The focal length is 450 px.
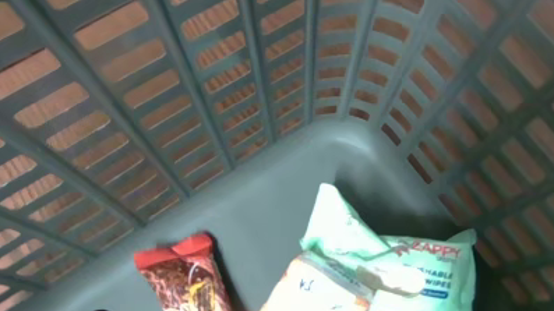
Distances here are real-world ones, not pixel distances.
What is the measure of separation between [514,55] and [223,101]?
0.146 metres

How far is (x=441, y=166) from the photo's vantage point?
0.295m

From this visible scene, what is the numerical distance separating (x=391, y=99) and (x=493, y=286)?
150 mm

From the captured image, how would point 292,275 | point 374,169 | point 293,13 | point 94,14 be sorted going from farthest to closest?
1. point 374,169
2. point 292,275
3. point 293,13
4. point 94,14

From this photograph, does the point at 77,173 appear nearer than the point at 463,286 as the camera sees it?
Yes

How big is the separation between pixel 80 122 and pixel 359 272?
0.182 metres

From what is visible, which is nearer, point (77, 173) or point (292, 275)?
point (77, 173)

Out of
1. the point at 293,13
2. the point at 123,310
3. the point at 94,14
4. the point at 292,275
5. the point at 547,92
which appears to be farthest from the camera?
the point at 123,310

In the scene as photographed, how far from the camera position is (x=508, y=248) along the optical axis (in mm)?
274

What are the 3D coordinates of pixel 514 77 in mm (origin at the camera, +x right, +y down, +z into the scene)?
(109, -36, 201)

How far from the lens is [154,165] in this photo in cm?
26.2

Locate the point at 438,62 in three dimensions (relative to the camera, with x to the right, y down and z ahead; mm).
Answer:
(88, -51, 242)

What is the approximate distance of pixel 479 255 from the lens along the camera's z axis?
30.5cm

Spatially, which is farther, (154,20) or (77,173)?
(77,173)

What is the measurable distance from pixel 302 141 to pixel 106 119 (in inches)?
6.63

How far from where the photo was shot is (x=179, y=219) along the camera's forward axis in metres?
0.327

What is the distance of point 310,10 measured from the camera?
0.232 m

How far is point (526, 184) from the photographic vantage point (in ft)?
0.755

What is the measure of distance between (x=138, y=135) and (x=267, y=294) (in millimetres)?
149

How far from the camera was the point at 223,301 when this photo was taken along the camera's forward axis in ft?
0.977

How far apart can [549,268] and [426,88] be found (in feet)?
0.418

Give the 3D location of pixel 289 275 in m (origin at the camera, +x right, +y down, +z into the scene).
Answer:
(0.008, 0.072, 0.270)

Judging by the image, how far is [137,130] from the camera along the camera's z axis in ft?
0.745
